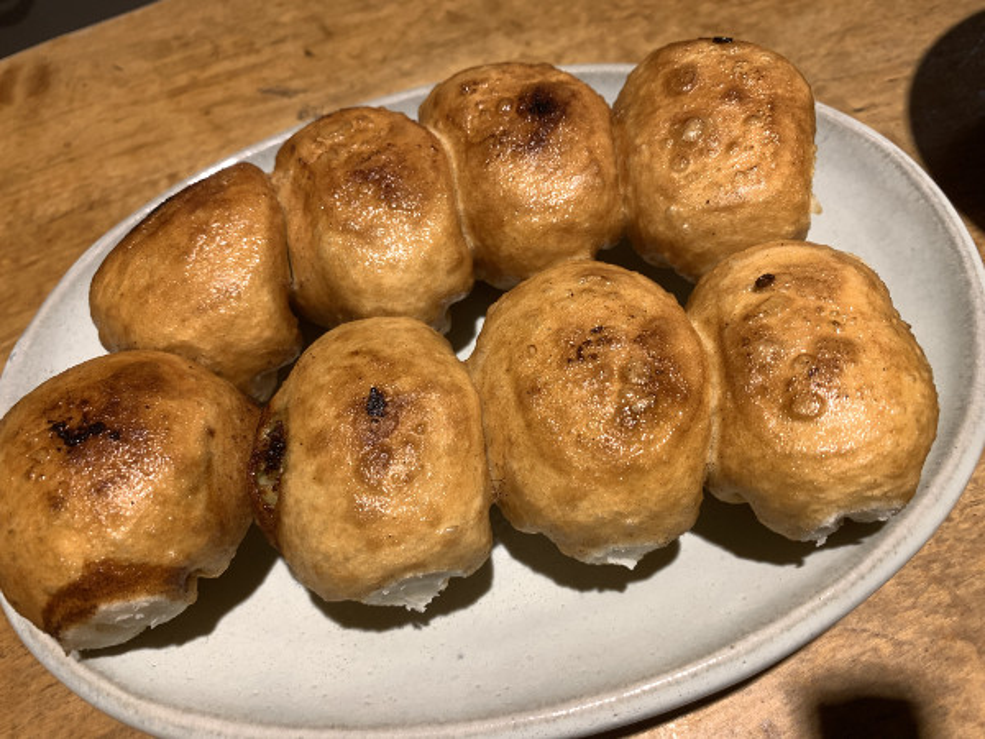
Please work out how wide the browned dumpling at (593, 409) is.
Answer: about 0.043 m
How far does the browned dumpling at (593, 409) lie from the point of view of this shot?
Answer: about 0.225 m
